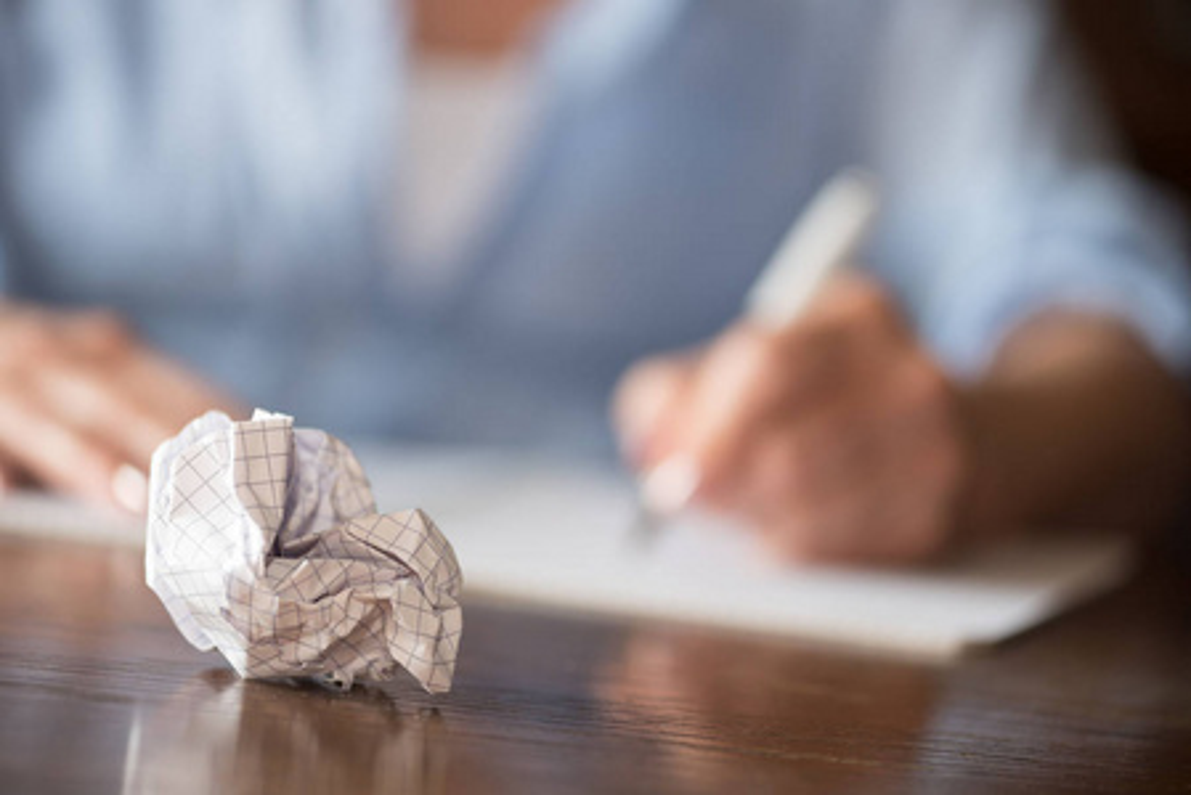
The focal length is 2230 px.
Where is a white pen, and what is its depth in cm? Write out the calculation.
Location: (778, 308)
Edge pixels: (637, 533), (863, 173)
Apparent size = √((863 − 637)² + (533 − 173)²) = 425 px
Actual size ≈ 13.0 cm
Depth = focal length × actual size ÷ apparent size = 2230 × 13.0 ÷ 425 = 68.2 cm
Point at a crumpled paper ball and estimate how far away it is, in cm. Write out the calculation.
Location: (295, 557)
Edge pixels: (152, 467), (454, 658)
Apparent size = √((454 − 152)² + (658 − 467)²) = 357 px
Actual size ≈ 6.3 cm
Depth = focal length × actual size ÷ apparent size = 2230 × 6.3 ÷ 357 = 39.4 cm
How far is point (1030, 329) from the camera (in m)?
0.839
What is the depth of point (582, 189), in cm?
96.7
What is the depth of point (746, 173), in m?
0.986
